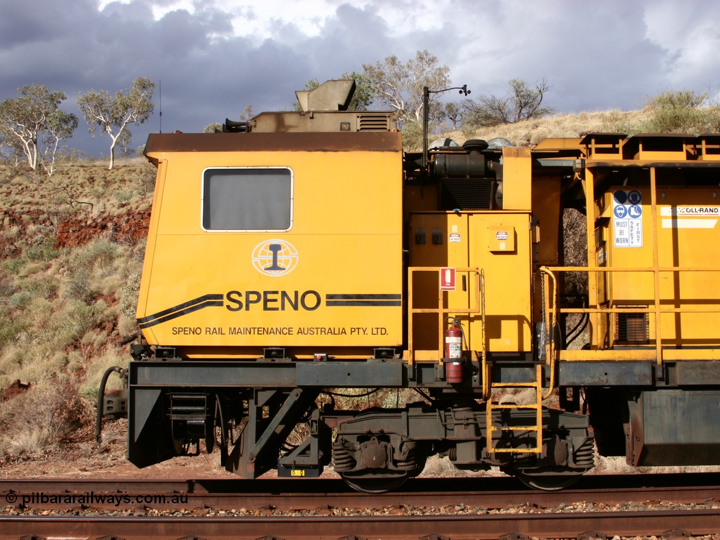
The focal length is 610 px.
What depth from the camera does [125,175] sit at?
36.3m

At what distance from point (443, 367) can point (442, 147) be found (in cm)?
254

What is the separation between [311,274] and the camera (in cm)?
599

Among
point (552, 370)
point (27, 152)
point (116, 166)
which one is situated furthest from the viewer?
point (27, 152)

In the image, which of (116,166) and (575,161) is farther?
(116,166)

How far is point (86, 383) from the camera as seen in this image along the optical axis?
14.5m

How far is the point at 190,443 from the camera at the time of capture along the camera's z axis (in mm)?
6905

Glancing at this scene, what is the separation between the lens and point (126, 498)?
22.3 feet

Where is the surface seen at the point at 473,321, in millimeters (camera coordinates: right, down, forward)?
(1163, 532, 6219)

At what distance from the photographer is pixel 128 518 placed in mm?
5863

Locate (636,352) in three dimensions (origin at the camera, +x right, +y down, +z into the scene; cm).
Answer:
(277, 83, 604)

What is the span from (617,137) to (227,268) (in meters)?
4.43

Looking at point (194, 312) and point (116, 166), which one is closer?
point (194, 312)

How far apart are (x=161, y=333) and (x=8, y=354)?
12913mm

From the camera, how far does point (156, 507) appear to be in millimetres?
6636

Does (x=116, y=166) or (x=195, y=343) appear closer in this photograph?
(x=195, y=343)

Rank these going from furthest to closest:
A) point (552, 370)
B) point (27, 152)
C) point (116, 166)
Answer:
point (27, 152) → point (116, 166) → point (552, 370)

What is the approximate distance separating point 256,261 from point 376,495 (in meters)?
2.86

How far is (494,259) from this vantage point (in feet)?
20.6

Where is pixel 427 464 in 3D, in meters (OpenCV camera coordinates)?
(1.01, 2.89, 9.01)

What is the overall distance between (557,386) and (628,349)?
36.8 inches

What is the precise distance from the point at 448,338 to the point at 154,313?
2.88 meters

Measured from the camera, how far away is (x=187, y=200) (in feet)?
20.3
